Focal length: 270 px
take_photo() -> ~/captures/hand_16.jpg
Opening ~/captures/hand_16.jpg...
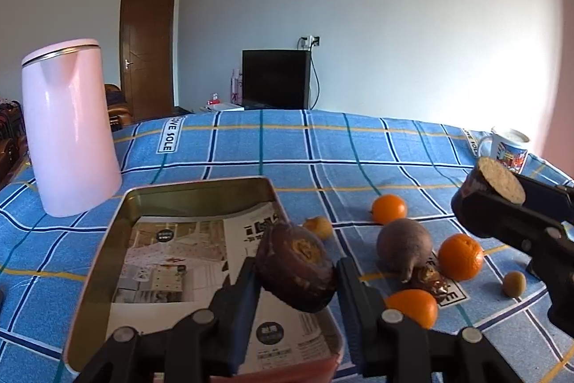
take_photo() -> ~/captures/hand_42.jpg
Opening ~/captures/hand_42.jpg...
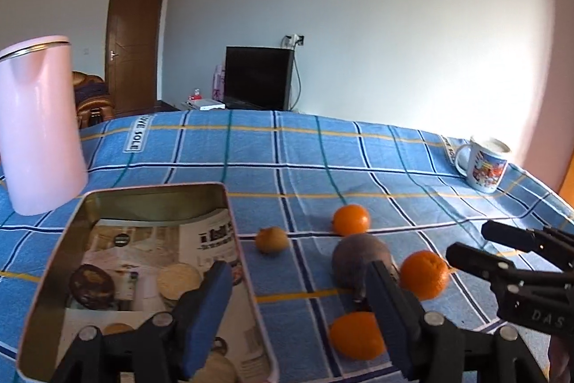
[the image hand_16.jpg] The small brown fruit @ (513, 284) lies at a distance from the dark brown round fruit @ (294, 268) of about 0.228 metres.
